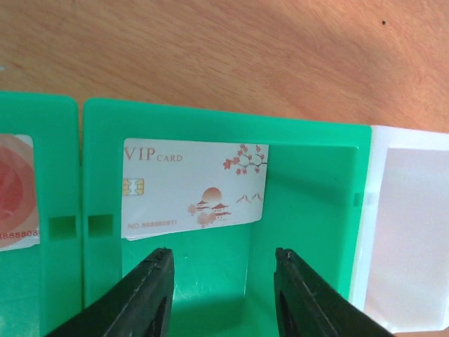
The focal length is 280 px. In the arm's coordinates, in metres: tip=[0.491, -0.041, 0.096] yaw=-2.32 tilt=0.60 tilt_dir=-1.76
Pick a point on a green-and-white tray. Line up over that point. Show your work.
Green-and-white tray: at (316, 211)
Spot straight below the gripper: (165, 211)
Offset right in the picture ~ 0.068 m
Offset up in the picture ~ 0.002 m
Picture right, in the arm's axes = (cos(yaw), sin(yaw)) = (cos(-2.32), sin(-2.32)) = (-0.681, -0.732)
Picture up, in the arm's axes = (-sin(yaw), cos(yaw)) = (0.732, -0.681)
Move = offset right * picture right + offset up * picture up = 0.068 * (-0.681, -0.732) + 0.002 * (0.732, -0.681) = (-0.045, -0.051) m
Target = tip + move = (0.491, -0.041) + (-0.045, -0.051) = (0.446, -0.092) m
Length of the move = sqrt((-0.045)**2 + (-0.051)**2) = 0.068 m
Lined up before moving (within 0.02 m)? 0.068 >= 0.02, so no
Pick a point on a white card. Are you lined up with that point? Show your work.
White card: at (193, 185)
Spot straight below the gripper: (165, 211)
Offset right in the picture ~ 0.017 m
Offset up in the picture ~ 0.013 m
Picture right, in the arm's axes = (cos(yaw), sin(yaw)) = (cos(-2.32), sin(-2.32)) = (-0.681, -0.732)
Picture up, in the arm's axes = (-sin(yaw), cos(yaw)) = (0.732, -0.681)
Move = offset right * picture right + offset up * picture up = 0.017 * (-0.681, -0.732) + 0.013 * (0.732, -0.681) = (-0.002, -0.021) m
Target = tip + move = (0.491, -0.041) + (-0.002, -0.021) = (0.489, -0.062) m
Length of the move = sqrt((-0.002)**2 + (-0.021)**2) = 0.021 m
Lined up (within 0.02 m)? 0.021 >= 0.02, so no
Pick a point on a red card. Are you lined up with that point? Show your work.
Red card: at (14, 189)
Spot straight below the gripper: (165, 211)
Offset right in the picture ~ -0.068 m
Offset up in the picture ~ 0.019 m
Picture right, in the arm's axes = (cos(yaw), sin(yaw)) = (cos(-2.32), sin(-2.32)) = (-0.681, -0.732)
Picture up, in the arm's axes = (-sin(yaw), cos(yaw)) = (0.732, -0.681)
Move = offset right * picture right + offset up * picture up = -0.068 * (-0.681, -0.732) + 0.019 * (0.732, -0.681) = (0.060, 0.037) m
Target = tip + move = (0.491, -0.041) + (0.060, 0.037) = (0.551, -0.004) m
Length of the move = sqrt(0.060**2 + 0.037**2) = 0.070 m
Lined up (within 0.02 m)? 0.070 >= 0.02, so no
